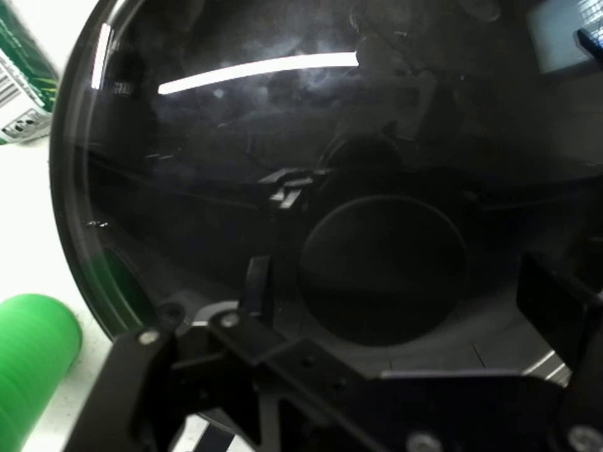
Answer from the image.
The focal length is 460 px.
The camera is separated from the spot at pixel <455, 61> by 23.9 centimetres.
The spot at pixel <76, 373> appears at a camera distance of 32.5 centimetres.
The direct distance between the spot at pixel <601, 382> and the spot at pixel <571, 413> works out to 1.2 centimetres.
